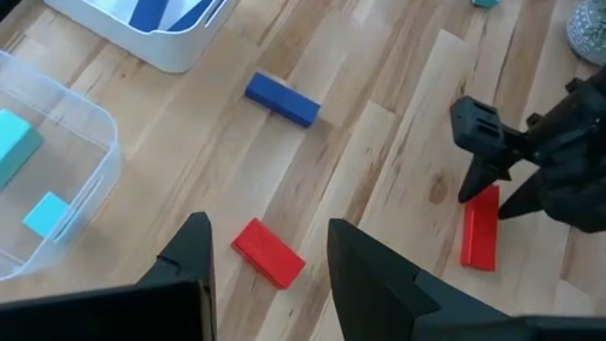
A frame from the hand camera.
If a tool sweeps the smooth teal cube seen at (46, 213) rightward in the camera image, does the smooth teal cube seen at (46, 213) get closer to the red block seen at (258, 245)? Yes
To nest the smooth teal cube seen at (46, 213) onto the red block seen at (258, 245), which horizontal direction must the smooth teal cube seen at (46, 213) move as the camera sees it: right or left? Right
